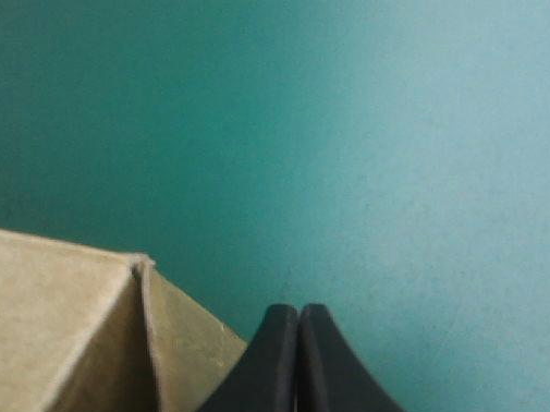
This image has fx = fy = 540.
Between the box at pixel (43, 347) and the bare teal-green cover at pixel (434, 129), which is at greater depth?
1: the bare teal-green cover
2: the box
1
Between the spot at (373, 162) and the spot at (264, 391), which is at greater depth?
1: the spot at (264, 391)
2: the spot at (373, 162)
2
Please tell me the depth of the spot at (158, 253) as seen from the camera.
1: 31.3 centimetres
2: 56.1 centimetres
1
